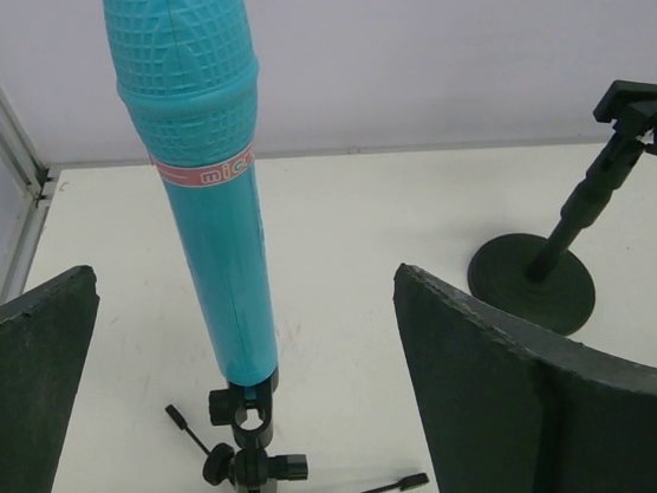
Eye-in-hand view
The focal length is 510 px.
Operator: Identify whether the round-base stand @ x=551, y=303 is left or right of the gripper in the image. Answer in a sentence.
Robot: In this image, the round-base stand @ x=551, y=303 sits on the gripper's right.
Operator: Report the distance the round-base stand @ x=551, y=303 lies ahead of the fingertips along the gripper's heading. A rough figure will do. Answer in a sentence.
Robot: Measured along the approach axis, the fingertips are short of the round-base stand @ x=551, y=303 by 0.15 m.
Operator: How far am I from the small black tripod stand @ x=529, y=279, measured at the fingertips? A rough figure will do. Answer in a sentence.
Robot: The Euclidean distance from the gripper fingertips to the small black tripod stand @ x=529, y=279 is 0.42 m.
